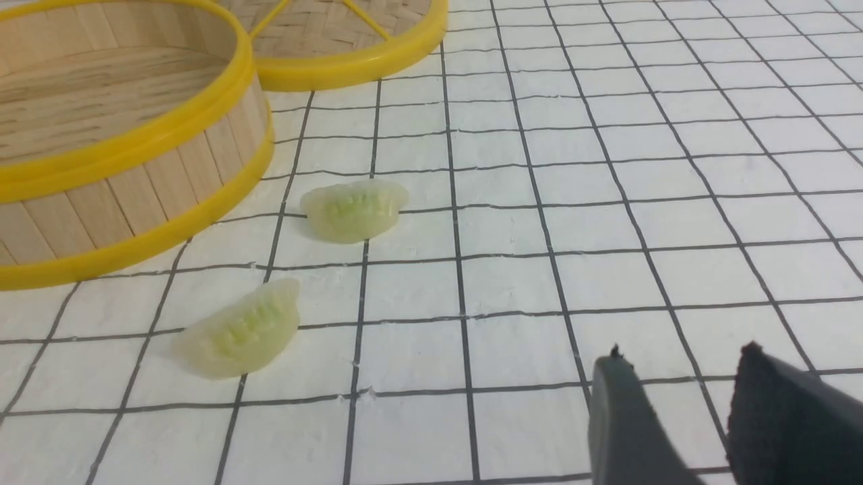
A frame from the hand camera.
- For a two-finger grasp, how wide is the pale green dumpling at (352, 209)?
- I'd put it at 3.1 cm.
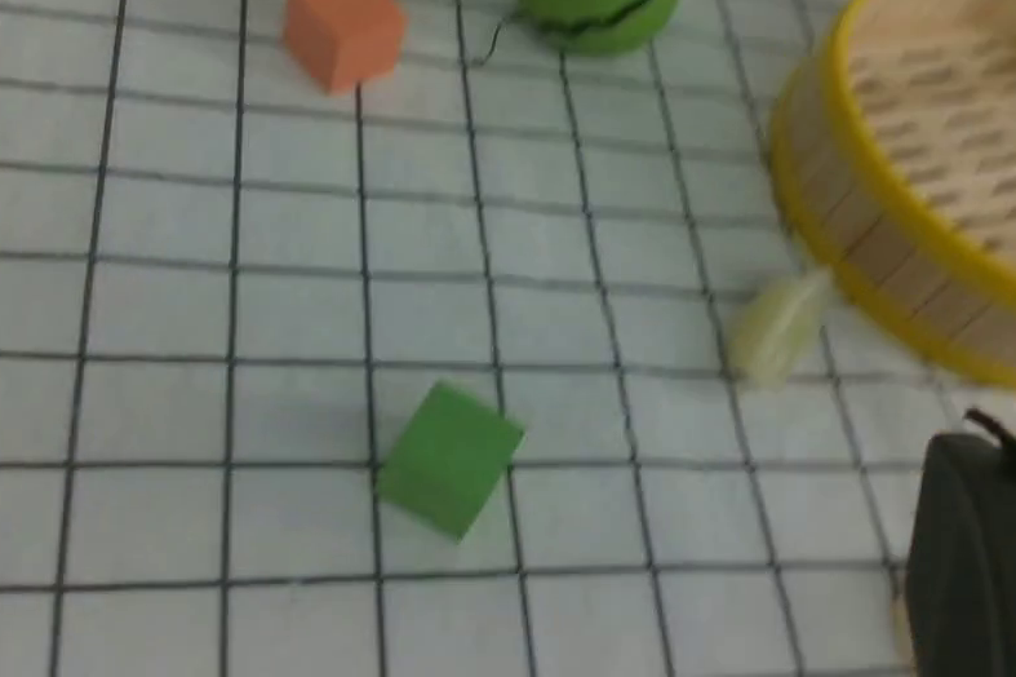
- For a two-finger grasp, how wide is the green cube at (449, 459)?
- I'd put it at 3.1 cm.
